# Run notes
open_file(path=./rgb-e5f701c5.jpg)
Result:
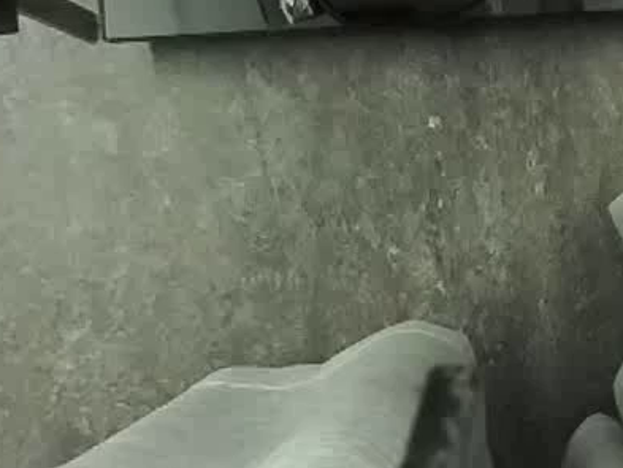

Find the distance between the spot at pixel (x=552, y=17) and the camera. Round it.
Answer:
1.3 metres
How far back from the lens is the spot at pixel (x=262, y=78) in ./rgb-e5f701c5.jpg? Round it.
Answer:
1.4 metres
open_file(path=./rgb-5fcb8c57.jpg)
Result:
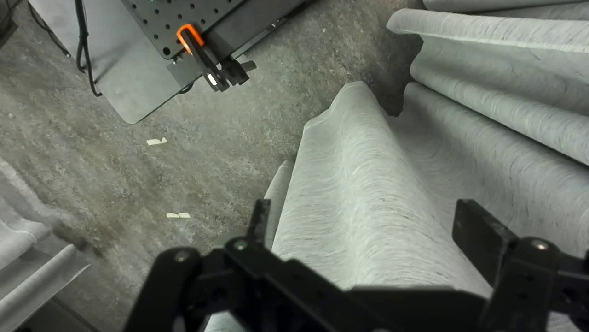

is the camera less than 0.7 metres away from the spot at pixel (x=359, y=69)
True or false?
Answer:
false
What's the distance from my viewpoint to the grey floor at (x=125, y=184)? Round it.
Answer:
1.7 metres
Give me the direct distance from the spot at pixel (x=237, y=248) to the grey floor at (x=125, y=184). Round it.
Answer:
1.8 metres
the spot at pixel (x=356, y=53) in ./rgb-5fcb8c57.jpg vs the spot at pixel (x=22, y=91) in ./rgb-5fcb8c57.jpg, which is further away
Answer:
the spot at pixel (x=22, y=91) in ./rgb-5fcb8c57.jpg
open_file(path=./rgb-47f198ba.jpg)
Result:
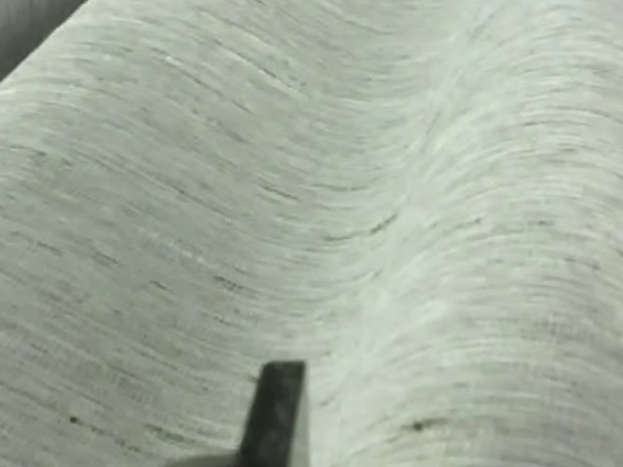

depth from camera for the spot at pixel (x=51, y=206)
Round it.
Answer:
0.3 metres
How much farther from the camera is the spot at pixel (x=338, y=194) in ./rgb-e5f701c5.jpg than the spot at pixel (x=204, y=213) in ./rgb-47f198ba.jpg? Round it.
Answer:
1.1 metres
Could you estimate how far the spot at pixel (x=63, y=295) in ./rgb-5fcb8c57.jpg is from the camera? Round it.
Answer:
2.1 metres
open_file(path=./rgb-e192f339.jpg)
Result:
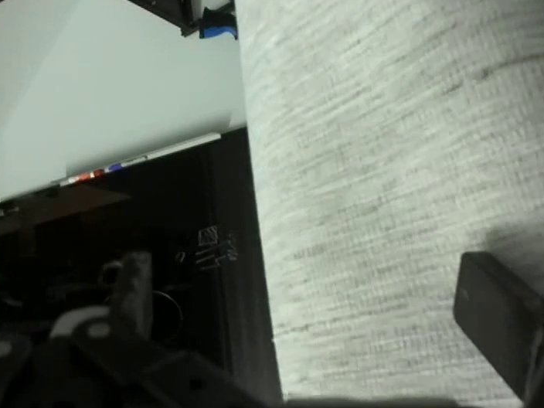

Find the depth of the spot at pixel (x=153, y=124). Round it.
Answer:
1.8 metres
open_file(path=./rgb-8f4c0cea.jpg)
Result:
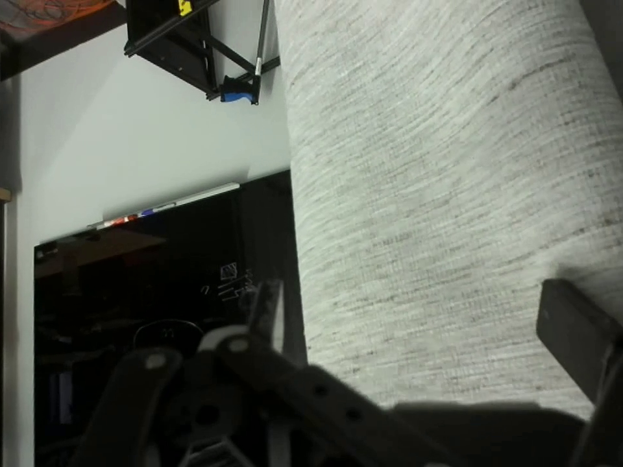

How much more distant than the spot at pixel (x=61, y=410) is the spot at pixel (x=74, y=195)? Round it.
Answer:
0.3 metres
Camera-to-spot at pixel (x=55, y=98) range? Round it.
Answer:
2.2 metres
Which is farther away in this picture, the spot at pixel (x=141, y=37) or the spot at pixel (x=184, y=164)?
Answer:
the spot at pixel (x=184, y=164)
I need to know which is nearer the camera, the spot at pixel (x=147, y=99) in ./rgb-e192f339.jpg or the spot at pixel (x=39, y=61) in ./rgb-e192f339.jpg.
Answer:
the spot at pixel (x=147, y=99) in ./rgb-e192f339.jpg
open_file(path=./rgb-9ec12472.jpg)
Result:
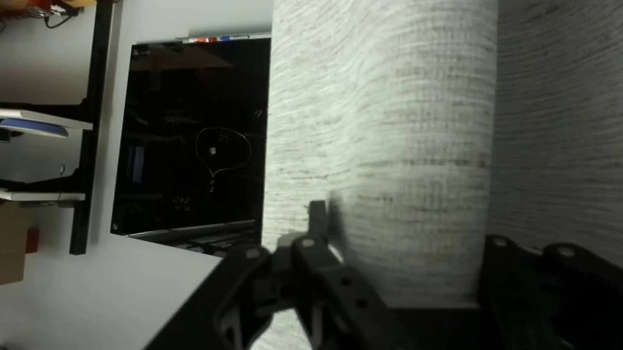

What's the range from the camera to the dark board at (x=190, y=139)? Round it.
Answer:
1.7 metres
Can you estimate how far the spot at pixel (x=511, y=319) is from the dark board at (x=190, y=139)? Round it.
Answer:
1.7 metres
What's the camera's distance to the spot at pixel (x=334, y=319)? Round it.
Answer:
0.1 metres
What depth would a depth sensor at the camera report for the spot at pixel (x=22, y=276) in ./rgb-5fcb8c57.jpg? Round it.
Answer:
1.7 metres
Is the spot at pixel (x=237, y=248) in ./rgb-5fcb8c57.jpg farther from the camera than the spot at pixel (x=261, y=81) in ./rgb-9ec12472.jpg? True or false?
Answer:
false
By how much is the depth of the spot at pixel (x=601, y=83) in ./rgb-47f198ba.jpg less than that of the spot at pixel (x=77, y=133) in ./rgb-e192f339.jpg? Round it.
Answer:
1.7 metres
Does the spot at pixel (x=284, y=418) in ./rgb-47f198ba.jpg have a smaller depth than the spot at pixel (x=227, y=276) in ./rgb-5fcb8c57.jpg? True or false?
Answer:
false
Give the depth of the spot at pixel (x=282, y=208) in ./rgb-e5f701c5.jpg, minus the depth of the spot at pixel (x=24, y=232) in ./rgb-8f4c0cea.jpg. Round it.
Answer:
-0.7 metres
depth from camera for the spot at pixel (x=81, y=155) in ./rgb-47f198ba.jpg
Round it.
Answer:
0.3 metres
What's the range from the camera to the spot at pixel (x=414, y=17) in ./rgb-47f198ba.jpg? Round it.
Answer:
0.5 metres
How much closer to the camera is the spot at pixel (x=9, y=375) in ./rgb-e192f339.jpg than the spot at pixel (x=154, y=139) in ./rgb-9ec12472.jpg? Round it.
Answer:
1.7 metres
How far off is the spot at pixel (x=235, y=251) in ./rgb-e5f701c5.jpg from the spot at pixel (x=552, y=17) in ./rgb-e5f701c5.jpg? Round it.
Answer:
0.5 metres
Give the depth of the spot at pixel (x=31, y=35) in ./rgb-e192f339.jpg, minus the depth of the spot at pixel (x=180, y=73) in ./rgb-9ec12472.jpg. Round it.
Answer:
0.5 metres
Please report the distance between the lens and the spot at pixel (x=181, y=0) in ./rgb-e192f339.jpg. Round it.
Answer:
1.8 metres
